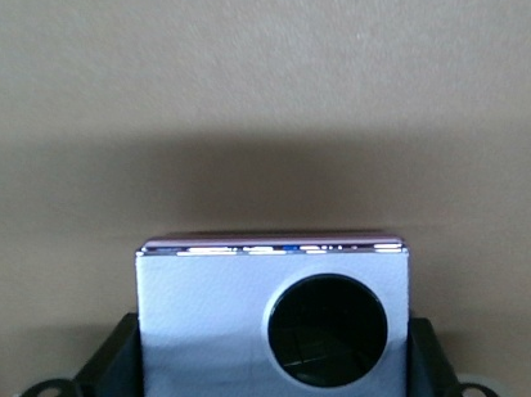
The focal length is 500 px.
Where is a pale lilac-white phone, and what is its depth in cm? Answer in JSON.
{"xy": [273, 334], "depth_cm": 13.5}
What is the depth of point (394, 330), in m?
0.136
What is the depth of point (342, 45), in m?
0.144
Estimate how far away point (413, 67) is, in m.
0.145
